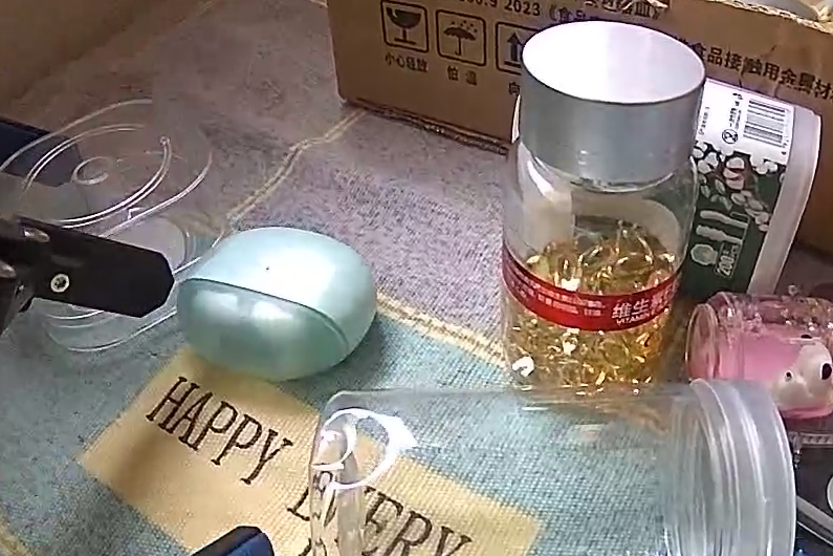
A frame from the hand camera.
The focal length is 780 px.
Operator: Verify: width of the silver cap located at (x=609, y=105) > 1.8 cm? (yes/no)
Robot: Yes.
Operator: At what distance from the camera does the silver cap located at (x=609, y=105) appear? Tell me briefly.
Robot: Looks like 14.5 cm.
